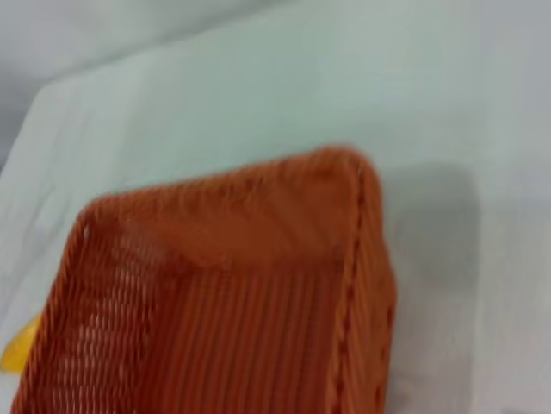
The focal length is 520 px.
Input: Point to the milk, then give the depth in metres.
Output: I'd need a view that shows the milk, and this one doesn't.
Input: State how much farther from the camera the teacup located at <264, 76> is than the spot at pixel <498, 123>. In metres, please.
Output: This photo doesn't show any teacup.
